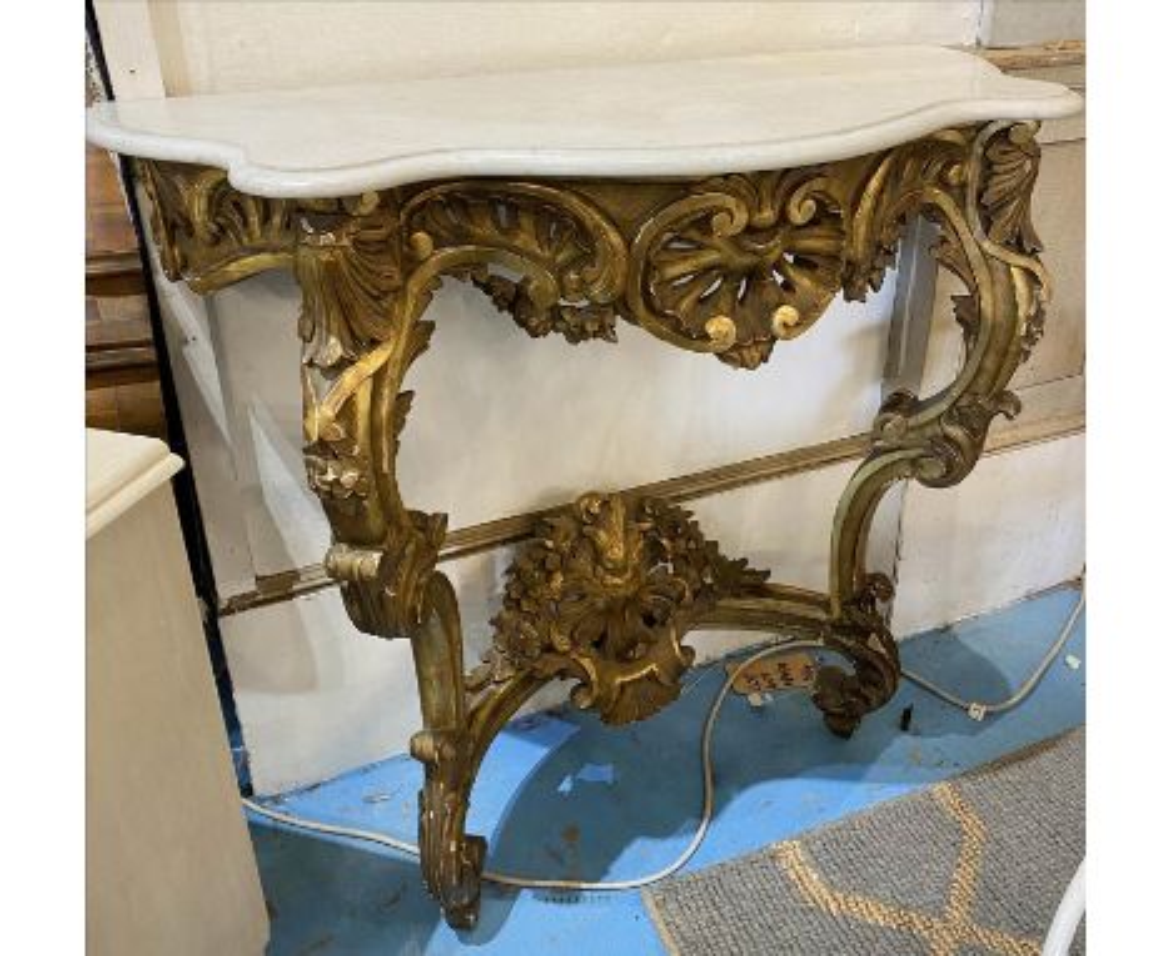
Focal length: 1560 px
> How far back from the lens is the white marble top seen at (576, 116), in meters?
1.703
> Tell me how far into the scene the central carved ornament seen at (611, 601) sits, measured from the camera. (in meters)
2.156
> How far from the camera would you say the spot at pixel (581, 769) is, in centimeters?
233.2
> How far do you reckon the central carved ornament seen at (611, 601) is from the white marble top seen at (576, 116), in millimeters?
728
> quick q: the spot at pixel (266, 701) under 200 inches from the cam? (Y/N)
Y
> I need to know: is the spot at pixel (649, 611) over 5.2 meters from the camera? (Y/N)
N
